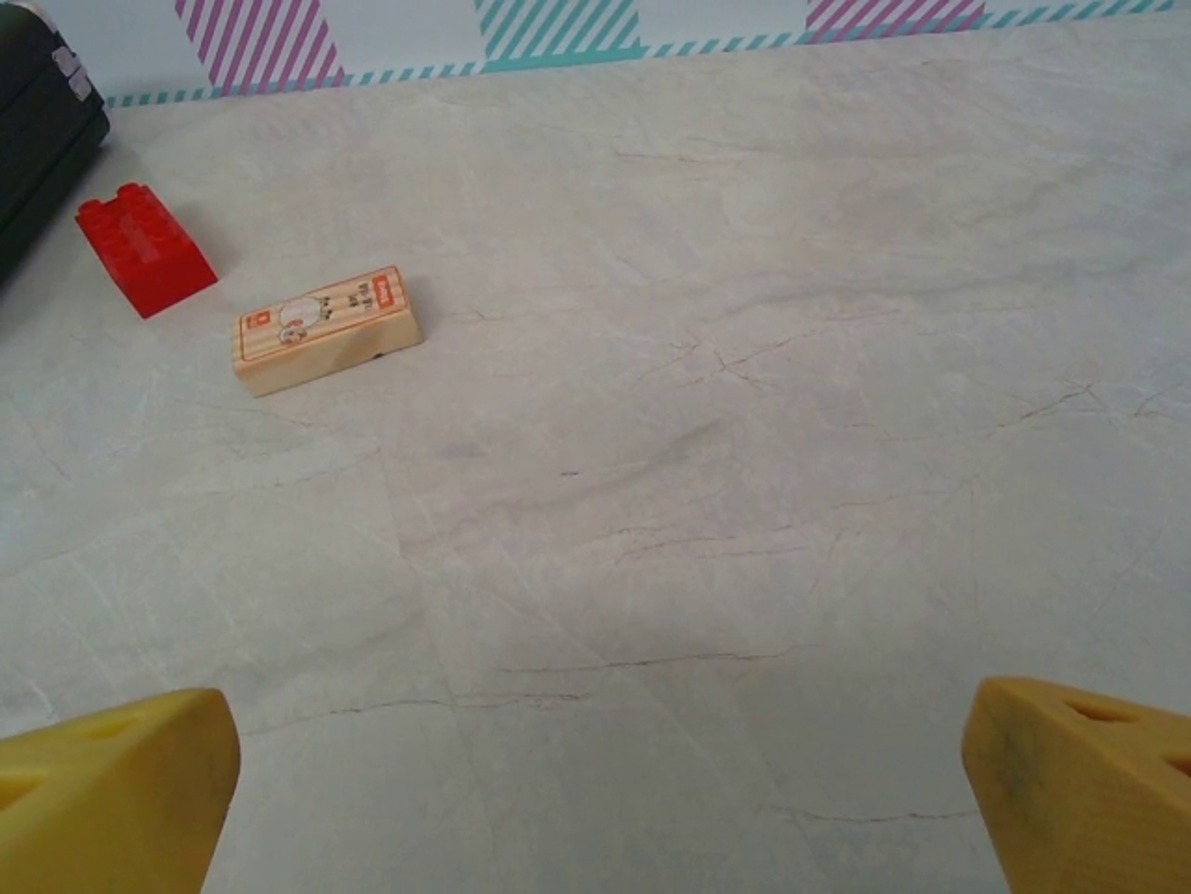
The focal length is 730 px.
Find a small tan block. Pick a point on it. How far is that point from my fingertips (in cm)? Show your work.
Where the fingertips would meet: at (598, 725), depth ≈ 9.3 cm
Small tan block: at (300, 339), depth ≈ 23.7 cm
Forward = object depth − fingertip depth = 23.7 − 9.3 = 14.4 cm
Right of the fingertips ≈ -9.5 cm
Down from the fingertips ≈ -7.1 cm
Total distance = √(forward² + right² + down²) = √(14.4² + (-9.5)² + (-7.1)²) = 18.7 cm
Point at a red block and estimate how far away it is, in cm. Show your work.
Position in the image: (155, 261)
Edges: (109, 270), (177, 224)
Size in the image = √((177 − 109)² + (270 − 224)²) = 82 px
True size ≈ 3.0 cm
Distance from the camera = focal length × true size / size in the image = 730 × 3.0 / 82 = 26.7 cm
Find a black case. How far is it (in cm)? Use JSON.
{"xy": [51, 110], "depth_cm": 34.1}
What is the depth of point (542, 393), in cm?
22.8
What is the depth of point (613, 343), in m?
0.238
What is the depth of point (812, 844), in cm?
14.1
